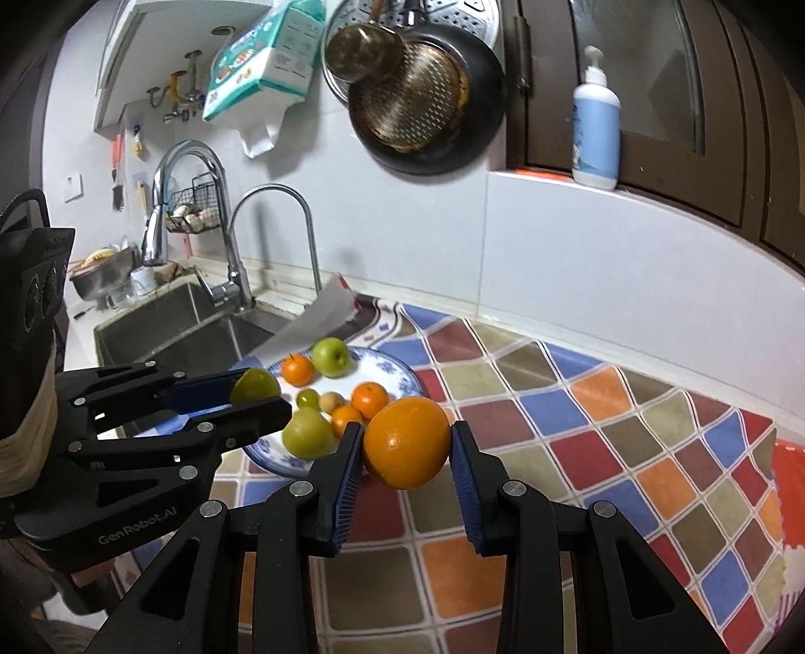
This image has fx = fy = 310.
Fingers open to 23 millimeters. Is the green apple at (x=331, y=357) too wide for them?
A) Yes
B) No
A

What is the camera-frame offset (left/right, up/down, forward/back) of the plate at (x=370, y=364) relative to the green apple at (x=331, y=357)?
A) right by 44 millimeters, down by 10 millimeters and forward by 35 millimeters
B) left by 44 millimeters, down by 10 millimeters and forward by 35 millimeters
A

